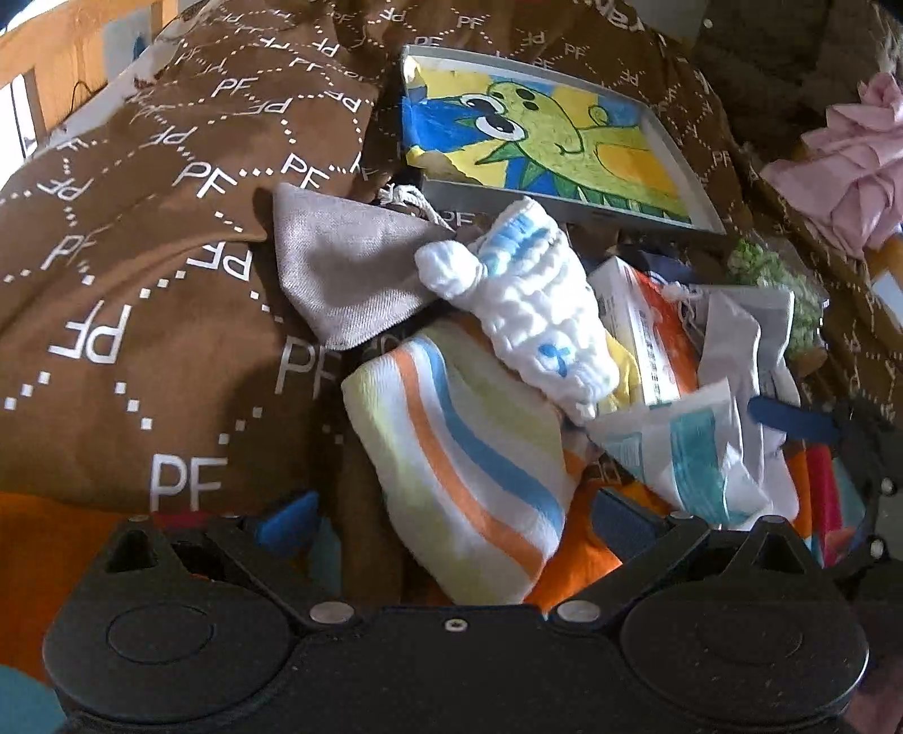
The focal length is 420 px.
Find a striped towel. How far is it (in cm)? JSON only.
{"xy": [478, 462], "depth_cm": 18.2}
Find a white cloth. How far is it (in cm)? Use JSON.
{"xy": [525, 286], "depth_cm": 19.8}
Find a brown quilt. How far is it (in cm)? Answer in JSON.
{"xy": [164, 378], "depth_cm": 13.8}
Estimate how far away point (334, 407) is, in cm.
18.3
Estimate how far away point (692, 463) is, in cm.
16.6
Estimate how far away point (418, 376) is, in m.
0.178
